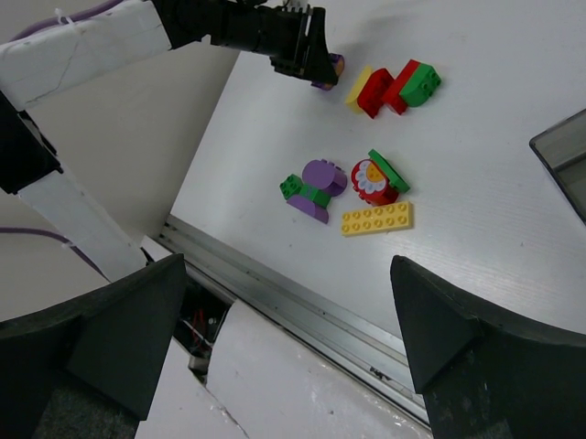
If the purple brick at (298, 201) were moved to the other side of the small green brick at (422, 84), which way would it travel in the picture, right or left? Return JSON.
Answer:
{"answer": "right"}
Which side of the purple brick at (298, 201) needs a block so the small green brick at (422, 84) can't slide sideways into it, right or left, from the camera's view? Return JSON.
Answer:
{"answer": "right"}
